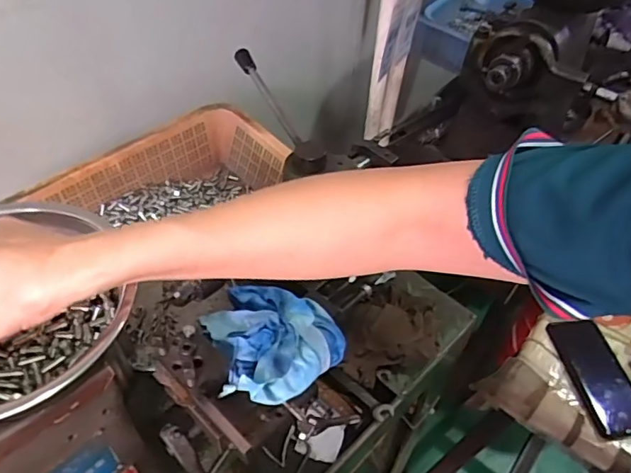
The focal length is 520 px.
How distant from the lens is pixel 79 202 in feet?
2.40

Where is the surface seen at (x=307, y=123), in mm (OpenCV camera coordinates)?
(-23, -328, 1516)

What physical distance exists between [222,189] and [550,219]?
657 millimetres

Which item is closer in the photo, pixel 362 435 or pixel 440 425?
pixel 362 435

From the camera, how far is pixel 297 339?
0.45m

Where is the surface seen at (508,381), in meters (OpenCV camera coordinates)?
(0.260, 0.195, 0.710)

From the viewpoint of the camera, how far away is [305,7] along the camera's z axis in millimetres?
1195

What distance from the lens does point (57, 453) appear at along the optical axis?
1.284ft

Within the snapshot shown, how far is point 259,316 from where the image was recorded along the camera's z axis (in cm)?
46.1

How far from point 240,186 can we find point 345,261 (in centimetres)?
56.0

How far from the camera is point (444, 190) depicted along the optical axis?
12.44 inches

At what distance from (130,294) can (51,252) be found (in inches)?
2.55

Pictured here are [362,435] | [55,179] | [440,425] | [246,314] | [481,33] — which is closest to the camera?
[246,314]

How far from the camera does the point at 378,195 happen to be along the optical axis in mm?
325

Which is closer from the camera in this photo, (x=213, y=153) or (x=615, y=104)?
(x=615, y=104)

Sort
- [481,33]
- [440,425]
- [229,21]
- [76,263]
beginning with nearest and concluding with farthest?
[76,263] < [481,33] < [229,21] < [440,425]

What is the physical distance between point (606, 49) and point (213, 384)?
92.5cm

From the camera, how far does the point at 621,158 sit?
0.26 m

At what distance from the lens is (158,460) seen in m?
0.48

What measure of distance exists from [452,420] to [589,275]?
117.2 cm

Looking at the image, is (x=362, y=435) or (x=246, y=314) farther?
(x=362, y=435)

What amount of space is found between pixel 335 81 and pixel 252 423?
1158 millimetres

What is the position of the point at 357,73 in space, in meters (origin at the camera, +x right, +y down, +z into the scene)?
(0.113, -0.445, 1.428)
